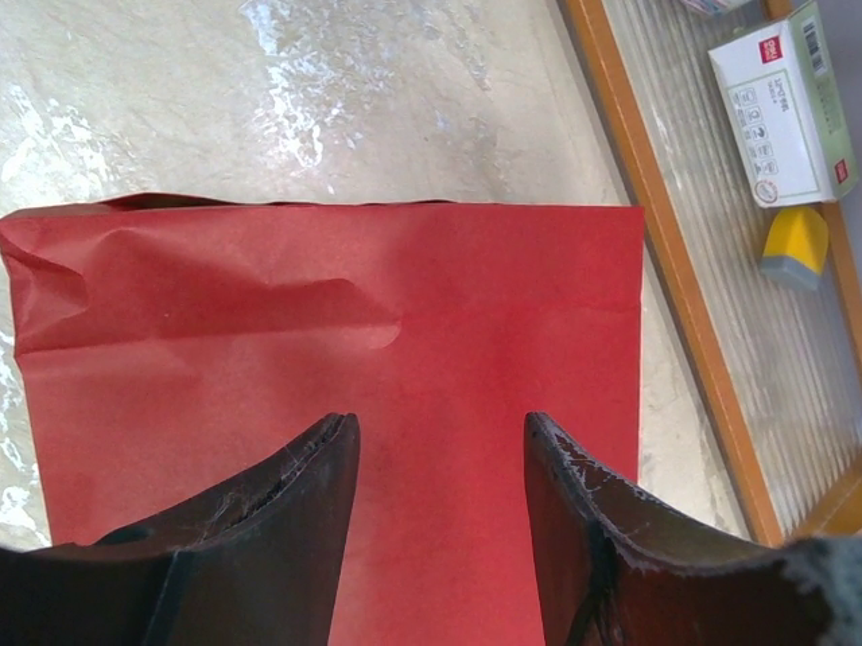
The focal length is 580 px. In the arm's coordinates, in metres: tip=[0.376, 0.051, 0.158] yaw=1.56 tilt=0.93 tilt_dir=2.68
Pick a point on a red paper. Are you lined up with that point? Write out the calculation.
Red paper: at (220, 322)
Spot straight below the gripper: (347, 389)
Gap right in the image ≈ -0.042 m
Gap up in the image ≈ 0.024 m
Image right, in the arm's axes = (cos(yaw), sin(yaw)) = (cos(1.56), sin(1.56)) = (0.011, 1.000)
Image up, in the arm's axes = (-sin(yaw), cos(yaw)) = (-1.000, 0.011)
Move = gap right × image right + gap up × image up = -0.042 × (0.011, 1.000) + 0.024 × (-1.000, 0.011) = (-0.024, -0.042) m
New position = tip + move = (0.376, 0.051) + (-0.024, -0.042) = (0.352, 0.009) m
Length of the move = √((-0.024)² + (-0.042)²) = 0.048 m
Lined up (within 0.02 m)? 0.048 ≥ 0.02, so no
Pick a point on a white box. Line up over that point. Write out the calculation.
White box: at (772, 63)
Spot straight below the gripper: (347, 389)
Gap right in the image ≈ 0.259 m
Gap up in the image ≈ 0.175 m
Image right, in the arm's axes = (cos(yaw), sin(yaw)) = (cos(1.56), sin(1.56)) = (0.011, 1.000)
Image up, in the arm's axes = (-sin(yaw), cos(yaw)) = (-1.000, 0.011)
Move = gap right × image right + gap up × image up = 0.259 × (0.011, 1.000) + 0.175 × (-1.000, 0.011) = (-0.172, 0.261) m
New position = tip + move = (0.376, 0.051) + (-0.172, 0.261) = (0.204, 0.312) m
Length of the move = √((-0.172)² + 0.261²) = 0.313 m
Lined up before moving (within 0.02 m)? 0.313 ≥ 0.02, so no
